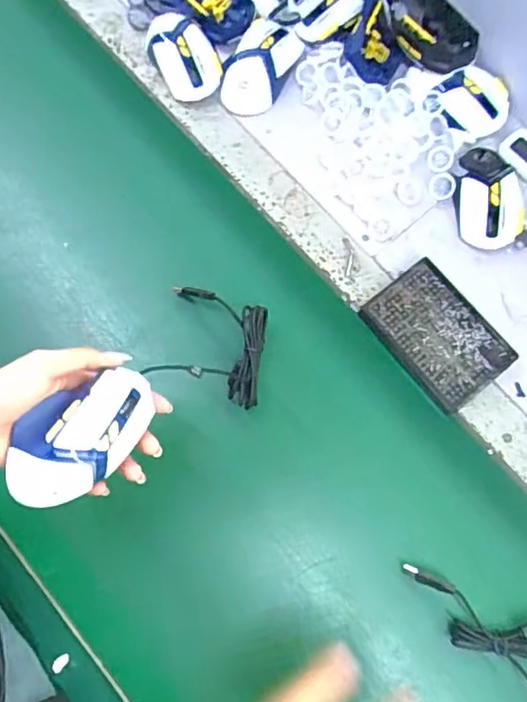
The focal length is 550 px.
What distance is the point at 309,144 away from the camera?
0.604 meters

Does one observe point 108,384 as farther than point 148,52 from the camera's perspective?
No

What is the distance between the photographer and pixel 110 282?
57.5 centimetres

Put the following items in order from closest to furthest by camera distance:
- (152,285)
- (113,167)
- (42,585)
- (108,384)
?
1. (108,384)
2. (42,585)
3. (152,285)
4. (113,167)

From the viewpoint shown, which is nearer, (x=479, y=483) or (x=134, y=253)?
(x=479, y=483)

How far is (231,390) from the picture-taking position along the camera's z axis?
0.536m

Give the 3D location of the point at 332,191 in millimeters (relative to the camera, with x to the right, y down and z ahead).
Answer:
(75, -173, 591)

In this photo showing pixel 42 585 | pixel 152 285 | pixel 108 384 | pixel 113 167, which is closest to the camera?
pixel 108 384

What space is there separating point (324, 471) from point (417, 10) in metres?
0.501

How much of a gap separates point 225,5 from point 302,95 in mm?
140

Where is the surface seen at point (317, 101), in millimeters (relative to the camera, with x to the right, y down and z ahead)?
(59, -273, 598)

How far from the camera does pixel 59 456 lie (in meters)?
0.384

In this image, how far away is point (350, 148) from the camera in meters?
0.598

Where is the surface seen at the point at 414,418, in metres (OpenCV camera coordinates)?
(0.148, 0.066, 0.536)

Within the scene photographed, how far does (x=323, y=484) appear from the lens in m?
0.539

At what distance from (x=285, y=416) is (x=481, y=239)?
27.6 cm

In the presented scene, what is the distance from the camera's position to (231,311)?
0.554m

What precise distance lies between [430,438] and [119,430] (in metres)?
0.300

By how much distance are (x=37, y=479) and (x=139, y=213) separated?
1.066 feet

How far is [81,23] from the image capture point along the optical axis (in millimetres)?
646

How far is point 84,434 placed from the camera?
0.391 m

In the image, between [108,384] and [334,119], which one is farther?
[334,119]

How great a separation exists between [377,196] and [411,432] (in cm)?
25.2
